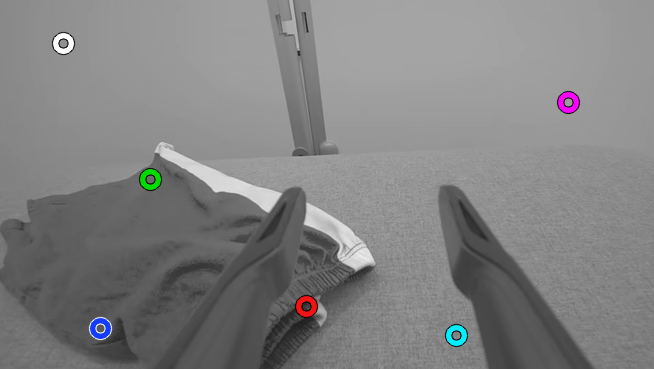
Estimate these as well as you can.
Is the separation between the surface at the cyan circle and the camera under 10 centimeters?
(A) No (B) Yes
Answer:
A
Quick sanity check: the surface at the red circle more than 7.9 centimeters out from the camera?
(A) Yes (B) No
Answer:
A
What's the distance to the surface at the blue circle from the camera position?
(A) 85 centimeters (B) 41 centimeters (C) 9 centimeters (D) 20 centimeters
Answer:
D
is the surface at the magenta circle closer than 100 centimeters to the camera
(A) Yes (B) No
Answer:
A
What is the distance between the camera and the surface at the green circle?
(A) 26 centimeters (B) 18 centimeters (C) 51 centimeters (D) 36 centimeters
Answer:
D
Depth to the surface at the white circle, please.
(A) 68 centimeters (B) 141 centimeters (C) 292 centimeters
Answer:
A
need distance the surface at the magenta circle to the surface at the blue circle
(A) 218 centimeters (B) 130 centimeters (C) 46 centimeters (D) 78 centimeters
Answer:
D
